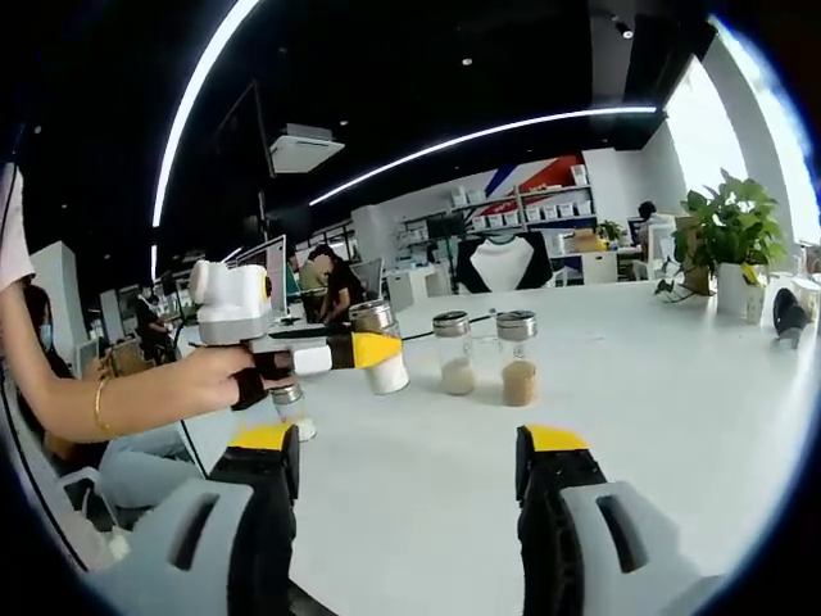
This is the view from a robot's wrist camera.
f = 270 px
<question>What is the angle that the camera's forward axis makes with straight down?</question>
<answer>around 79 deg</answer>
